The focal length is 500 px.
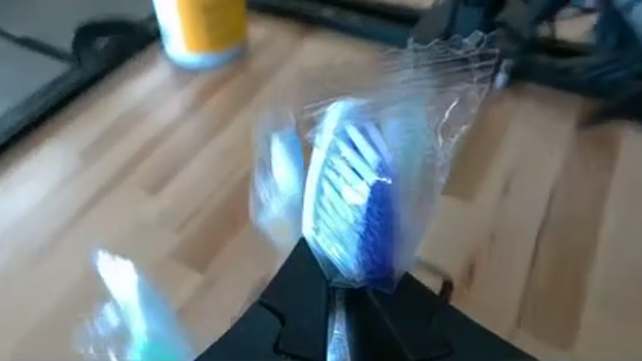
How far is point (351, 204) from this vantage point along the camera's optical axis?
0.289ft

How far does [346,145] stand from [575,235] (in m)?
0.41

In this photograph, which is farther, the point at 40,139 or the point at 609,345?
the point at 40,139

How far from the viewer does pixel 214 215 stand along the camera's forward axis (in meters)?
0.45

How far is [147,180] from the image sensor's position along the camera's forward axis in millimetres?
477

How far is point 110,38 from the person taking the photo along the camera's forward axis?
0.62 metres

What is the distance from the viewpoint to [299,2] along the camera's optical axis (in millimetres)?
698

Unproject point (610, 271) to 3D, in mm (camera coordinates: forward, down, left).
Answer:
(408, 73, -229)

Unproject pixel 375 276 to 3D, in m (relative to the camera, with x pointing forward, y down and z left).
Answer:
(0.083, 0.016, -0.009)

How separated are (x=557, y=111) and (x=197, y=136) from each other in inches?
15.23

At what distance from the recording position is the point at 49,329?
0.37 m

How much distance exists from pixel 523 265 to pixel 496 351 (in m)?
0.38

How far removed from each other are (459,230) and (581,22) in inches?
14.26

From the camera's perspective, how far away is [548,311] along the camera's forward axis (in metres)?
0.38

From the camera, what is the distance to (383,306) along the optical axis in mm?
73

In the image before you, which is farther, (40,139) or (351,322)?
(40,139)

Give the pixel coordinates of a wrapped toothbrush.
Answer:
(356, 200)

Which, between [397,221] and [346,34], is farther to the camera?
[346,34]
